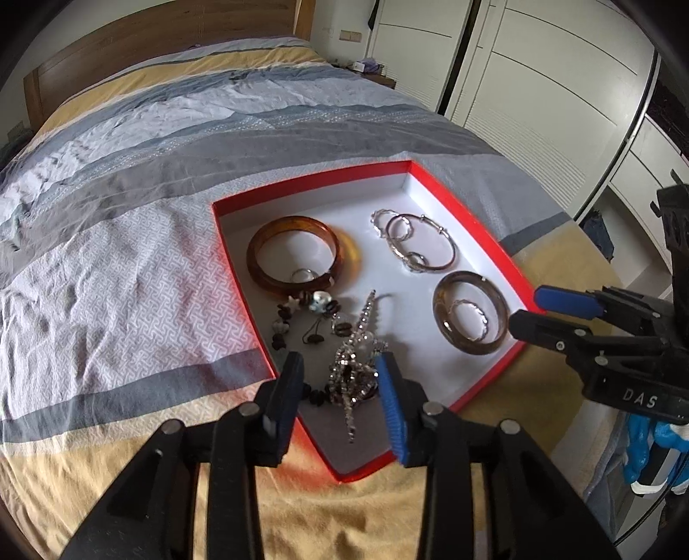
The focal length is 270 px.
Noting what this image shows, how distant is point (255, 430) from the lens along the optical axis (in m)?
0.070

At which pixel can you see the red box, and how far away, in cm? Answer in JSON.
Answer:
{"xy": [473, 219], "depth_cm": 21.5}

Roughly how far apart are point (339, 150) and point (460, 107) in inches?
49.63

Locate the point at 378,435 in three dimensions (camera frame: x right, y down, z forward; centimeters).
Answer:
(2.3, 8.9, 14.4)

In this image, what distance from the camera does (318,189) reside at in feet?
0.733

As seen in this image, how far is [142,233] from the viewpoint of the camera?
0.197 m

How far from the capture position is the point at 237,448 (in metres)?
0.057

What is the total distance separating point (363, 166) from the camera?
0.230 m

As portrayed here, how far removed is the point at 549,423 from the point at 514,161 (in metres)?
1.248

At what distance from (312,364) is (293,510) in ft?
0.310

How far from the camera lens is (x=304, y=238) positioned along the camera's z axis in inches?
8.60

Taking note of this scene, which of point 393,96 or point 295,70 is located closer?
point 393,96

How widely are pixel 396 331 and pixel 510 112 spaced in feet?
4.272

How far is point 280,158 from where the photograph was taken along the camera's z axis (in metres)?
0.288

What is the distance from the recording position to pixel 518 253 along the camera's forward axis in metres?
0.255

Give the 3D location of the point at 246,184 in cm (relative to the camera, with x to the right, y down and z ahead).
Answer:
(-9.8, -11.0, 24.9)

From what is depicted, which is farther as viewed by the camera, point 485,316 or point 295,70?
point 295,70

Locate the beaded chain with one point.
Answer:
(353,366)

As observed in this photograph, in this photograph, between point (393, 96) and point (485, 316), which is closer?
point (485, 316)
